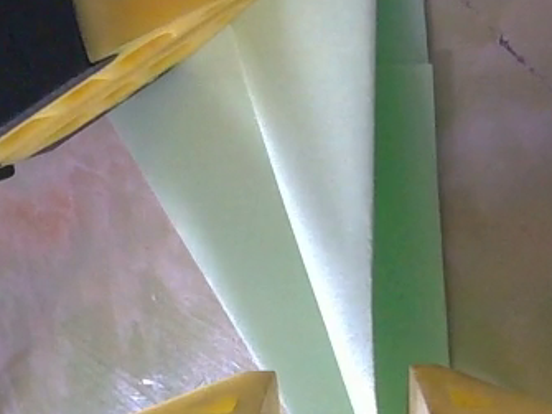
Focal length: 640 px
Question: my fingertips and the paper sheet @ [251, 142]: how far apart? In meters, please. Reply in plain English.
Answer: 0.053 metres away.

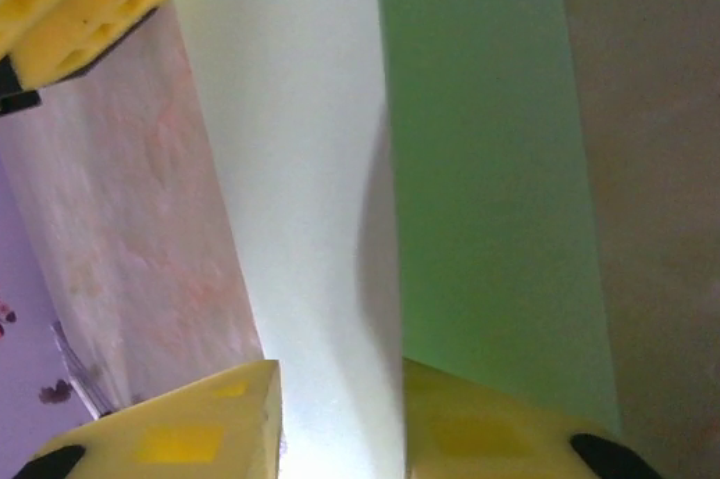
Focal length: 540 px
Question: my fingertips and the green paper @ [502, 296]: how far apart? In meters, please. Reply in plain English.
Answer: 0.034 metres away.

